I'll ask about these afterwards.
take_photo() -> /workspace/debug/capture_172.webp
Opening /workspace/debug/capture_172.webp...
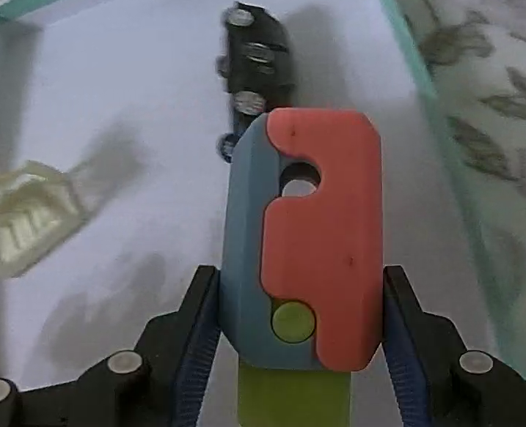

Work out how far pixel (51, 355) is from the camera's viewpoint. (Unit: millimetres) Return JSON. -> {"estimate_mm": 173}
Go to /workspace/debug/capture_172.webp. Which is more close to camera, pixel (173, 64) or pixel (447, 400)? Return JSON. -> {"estimate": "pixel (447, 400)"}
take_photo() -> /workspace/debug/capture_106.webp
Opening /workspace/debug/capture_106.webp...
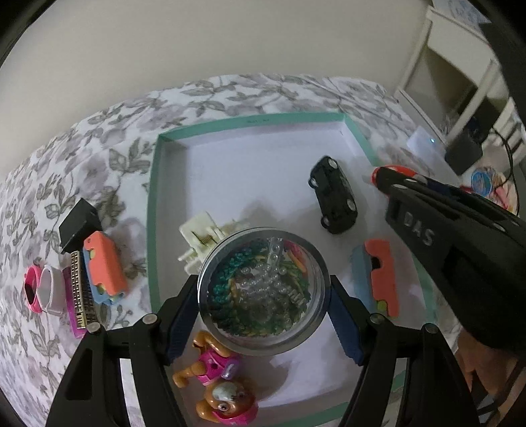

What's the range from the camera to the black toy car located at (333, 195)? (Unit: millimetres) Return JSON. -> {"estimate_mm": 171}
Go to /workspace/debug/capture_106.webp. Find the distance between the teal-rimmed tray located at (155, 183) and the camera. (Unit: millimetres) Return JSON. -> {"estimate_mm": 175}
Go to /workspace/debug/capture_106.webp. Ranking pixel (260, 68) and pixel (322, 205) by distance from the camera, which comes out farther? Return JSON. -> {"estimate": "pixel (260, 68)"}
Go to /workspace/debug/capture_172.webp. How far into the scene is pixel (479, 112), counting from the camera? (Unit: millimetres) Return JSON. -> {"estimate_mm": 172}
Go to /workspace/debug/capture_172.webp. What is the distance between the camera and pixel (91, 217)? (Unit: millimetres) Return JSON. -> {"estimate_mm": 191}
